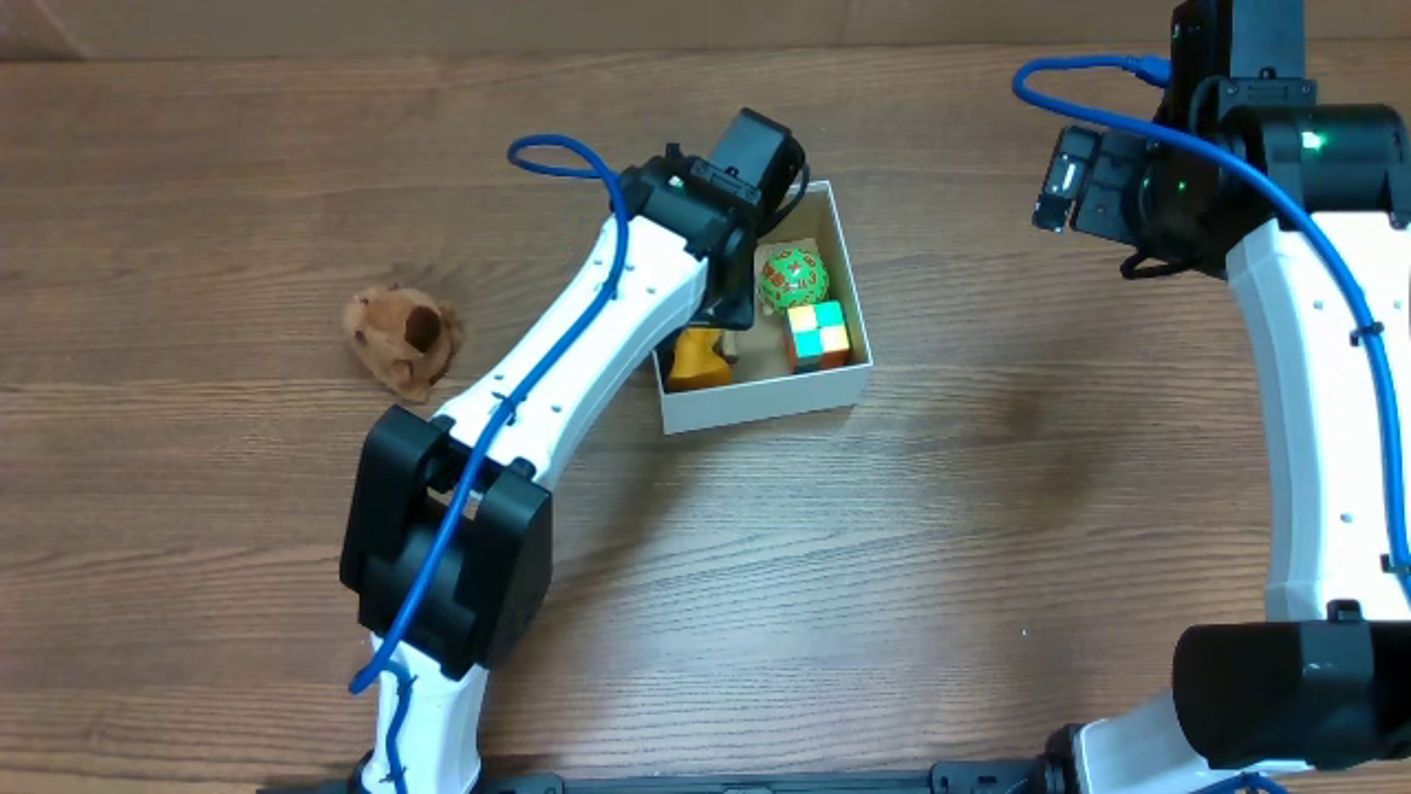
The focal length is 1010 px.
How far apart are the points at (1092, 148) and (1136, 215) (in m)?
0.061
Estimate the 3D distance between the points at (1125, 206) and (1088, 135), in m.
0.060
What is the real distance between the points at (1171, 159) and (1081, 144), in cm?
9.9
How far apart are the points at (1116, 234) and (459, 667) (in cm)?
47.4
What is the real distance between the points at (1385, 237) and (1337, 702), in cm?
20.3
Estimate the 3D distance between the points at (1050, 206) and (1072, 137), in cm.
4.5
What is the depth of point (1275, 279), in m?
0.455
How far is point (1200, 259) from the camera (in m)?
0.639
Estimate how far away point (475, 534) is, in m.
0.469
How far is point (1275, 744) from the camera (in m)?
0.457
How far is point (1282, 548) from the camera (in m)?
0.451
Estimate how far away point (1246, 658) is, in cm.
44.4
